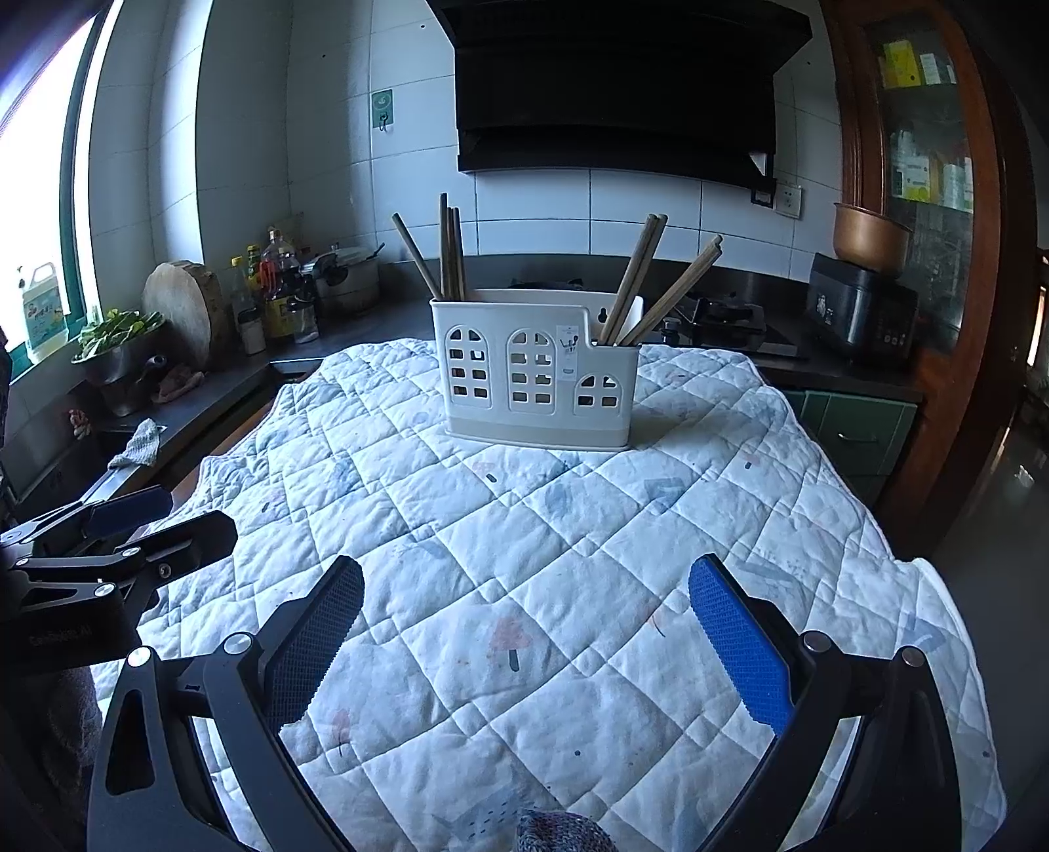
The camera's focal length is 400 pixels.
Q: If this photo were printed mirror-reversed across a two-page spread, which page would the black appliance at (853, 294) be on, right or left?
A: Left
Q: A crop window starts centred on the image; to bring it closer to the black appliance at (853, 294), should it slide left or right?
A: Right
